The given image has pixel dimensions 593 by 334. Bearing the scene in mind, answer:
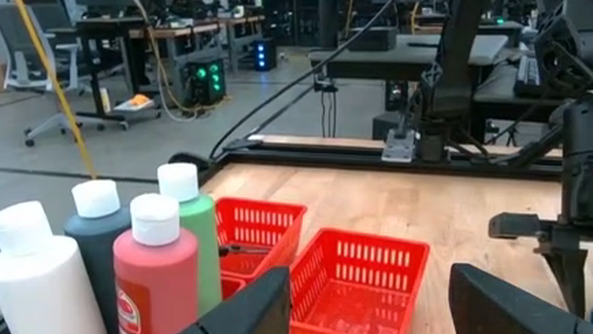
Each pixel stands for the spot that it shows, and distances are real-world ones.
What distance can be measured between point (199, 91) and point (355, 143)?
13.501 ft

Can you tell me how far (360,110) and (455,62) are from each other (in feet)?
10.820

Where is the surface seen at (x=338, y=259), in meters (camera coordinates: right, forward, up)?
(0.044, 0.445, -0.094)

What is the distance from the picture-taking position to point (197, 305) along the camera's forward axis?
0.286m

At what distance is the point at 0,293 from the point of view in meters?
0.257

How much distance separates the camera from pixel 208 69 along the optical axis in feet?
15.643

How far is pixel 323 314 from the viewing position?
0.407 meters

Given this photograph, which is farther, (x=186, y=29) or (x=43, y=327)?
(x=186, y=29)

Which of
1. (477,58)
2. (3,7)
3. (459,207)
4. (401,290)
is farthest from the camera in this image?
(3,7)

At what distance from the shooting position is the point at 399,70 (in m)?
1.065

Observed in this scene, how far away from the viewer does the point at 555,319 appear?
0.069 m

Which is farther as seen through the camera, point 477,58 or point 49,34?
point 49,34

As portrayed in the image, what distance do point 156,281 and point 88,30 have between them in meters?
3.947

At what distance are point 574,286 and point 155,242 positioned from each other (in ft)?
1.167

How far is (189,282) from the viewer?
0.882ft

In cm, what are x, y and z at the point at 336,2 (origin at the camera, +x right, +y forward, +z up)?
(10.4, 115.7, 41.8)

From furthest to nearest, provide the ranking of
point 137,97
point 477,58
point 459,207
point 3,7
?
point 137,97 → point 3,7 → point 477,58 → point 459,207

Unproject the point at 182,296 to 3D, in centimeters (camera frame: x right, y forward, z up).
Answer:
(-6.8, 26.7, -7.8)

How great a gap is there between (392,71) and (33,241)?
0.939 m

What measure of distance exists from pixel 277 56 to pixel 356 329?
586.5cm

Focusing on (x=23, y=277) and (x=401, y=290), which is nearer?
(x=23, y=277)

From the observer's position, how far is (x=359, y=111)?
3874 mm

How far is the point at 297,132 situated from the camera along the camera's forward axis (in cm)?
366.8
